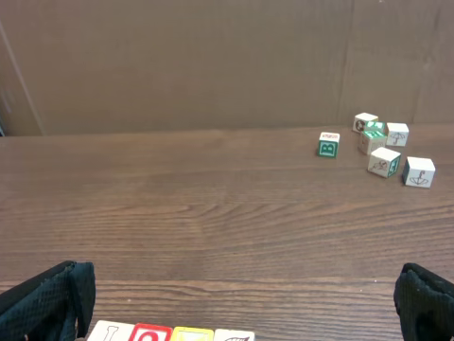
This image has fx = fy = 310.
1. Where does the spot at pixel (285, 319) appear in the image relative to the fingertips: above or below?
Below.
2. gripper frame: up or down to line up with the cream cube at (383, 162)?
Down.
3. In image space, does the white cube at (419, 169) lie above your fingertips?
Yes.
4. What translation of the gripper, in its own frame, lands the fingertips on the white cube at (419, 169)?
Right: 240 millimeters; down: 100 millimeters; forward: 287 millimeters.
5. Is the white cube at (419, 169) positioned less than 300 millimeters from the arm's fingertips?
No.
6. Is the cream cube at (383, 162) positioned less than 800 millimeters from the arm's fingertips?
Yes.
